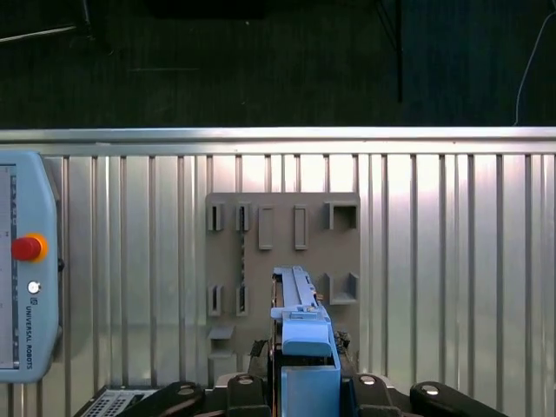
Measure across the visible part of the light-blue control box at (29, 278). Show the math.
Real size ≈ 28.9 cm
Edge pixels: (29, 151), (29, 382)
Size in the image = 382 - 151 = 231 px
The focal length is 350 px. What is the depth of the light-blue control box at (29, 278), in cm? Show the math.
Distance = focal length * real size / size in the image = 350 * 28.9 / 231 = 43.8 cm
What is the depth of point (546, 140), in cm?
46.9
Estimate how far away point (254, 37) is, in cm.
126.9
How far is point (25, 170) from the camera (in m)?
0.424
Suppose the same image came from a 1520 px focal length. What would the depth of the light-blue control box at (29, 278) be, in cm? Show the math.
Distance = focal length * real size / size in the image = 1520 * 28.9 / 231 = 190.2 cm
